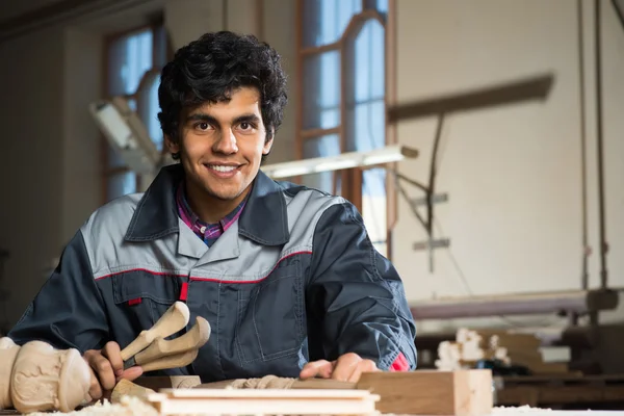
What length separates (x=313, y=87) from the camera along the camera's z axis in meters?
5.08

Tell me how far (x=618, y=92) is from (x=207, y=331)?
122 inches

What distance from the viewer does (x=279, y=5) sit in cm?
525

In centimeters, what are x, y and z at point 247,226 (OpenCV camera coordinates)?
(-12, 3, 174)

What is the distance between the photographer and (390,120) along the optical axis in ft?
15.3

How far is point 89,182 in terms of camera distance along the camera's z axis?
6.23 metres

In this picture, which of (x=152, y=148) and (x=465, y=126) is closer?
(x=465, y=126)

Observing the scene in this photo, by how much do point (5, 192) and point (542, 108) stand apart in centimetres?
412

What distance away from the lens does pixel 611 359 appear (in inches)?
153

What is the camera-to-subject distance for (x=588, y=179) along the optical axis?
401 cm

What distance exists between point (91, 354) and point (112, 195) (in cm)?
491

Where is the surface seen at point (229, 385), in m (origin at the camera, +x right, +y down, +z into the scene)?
(-0.11, 0.25, 1.27)

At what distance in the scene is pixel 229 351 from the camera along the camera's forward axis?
1671mm

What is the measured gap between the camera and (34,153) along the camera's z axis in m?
6.48

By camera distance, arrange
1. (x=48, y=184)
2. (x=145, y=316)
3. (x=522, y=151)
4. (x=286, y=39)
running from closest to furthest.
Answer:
(x=145, y=316), (x=522, y=151), (x=286, y=39), (x=48, y=184)

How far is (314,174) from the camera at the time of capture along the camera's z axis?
4977mm

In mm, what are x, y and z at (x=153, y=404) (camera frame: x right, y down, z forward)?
(-154, 190, 891)

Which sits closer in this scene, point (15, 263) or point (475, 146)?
point (475, 146)

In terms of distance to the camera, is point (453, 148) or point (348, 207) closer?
point (348, 207)

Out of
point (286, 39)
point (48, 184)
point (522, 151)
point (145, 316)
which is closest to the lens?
point (145, 316)

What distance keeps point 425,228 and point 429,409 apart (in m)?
3.50

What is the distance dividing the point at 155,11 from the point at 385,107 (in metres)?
2.00

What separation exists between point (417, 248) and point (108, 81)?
112 inches
